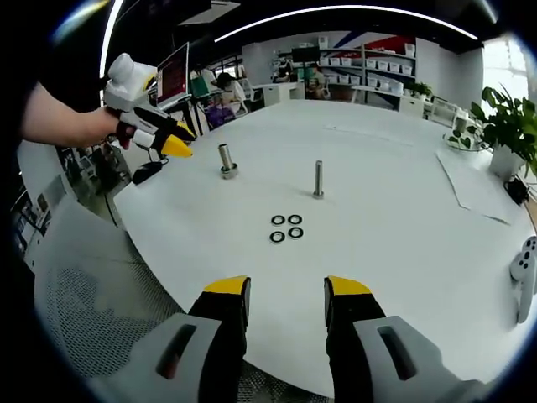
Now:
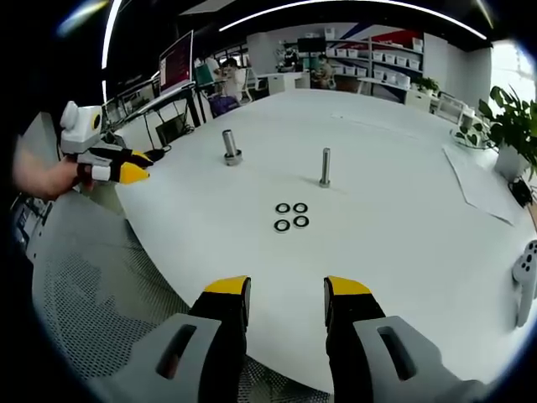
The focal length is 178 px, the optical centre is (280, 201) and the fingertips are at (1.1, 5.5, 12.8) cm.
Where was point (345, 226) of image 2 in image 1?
[339, 235]
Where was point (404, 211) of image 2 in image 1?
[398, 218]
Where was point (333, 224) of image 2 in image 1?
[327, 234]
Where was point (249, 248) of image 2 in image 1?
[246, 258]
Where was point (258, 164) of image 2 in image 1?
[254, 177]
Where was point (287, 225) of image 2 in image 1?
[282, 236]
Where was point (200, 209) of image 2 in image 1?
[197, 221]
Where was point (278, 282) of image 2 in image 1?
[275, 290]
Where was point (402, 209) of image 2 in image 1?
[395, 216]
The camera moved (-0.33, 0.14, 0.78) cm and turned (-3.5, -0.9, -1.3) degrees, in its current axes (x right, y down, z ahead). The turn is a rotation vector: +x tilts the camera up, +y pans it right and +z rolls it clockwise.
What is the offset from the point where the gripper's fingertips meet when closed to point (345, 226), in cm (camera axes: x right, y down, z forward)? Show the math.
Match in image 1: (339, 235)
Lens distortion: small
With the camera's turn undone = (339, 235) rotated by (3.5, 0.9, 1.3) degrees = (341, 225)
Disparity in x = 341 − 345 = -4 px, too small to triangulate
Depth by eye ≈ 20.3 cm
Right of the camera ≈ 7.9 cm
Down from the camera ≈ 3.0 cm
From the fingertips = (right, down, depth) − fingertips = (7.9, 3.0, 20.3) − (1.1, 5.5, 12.8) = (6.8, -2.5, 7.5) cm
Between the fingers? no
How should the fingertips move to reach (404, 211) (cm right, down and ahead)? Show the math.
Match in image 1: (398, 218)
Lens distortion: too large to triangulate
Depth by eye ≈ 20.6 cm
Right of the camera ≈ 17.6 cm
Down from the camera ≈ 1.4 cm
From the fingertips = (right, down, depth) − fingertips = (17.6, 1.4, 20.6) − (1.1, 5.5, 12.8) = (16.5, -4.1, 7.8) cm
Between the fingers? no
